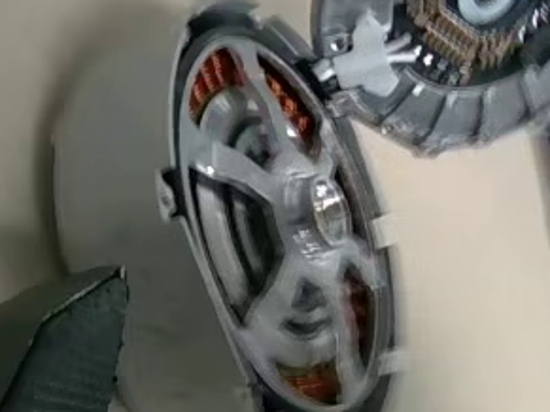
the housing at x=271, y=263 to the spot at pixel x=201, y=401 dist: 3.1 cm
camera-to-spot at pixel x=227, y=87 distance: 15.1 cm
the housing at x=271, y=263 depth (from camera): 14.2 cm
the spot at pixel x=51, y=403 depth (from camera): 7.5 cm
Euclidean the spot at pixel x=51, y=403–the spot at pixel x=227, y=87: 8.9 cm
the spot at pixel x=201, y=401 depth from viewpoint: 12.1 cm
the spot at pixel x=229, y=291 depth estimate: 12.4 cm
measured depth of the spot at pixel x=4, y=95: 12.4 cm
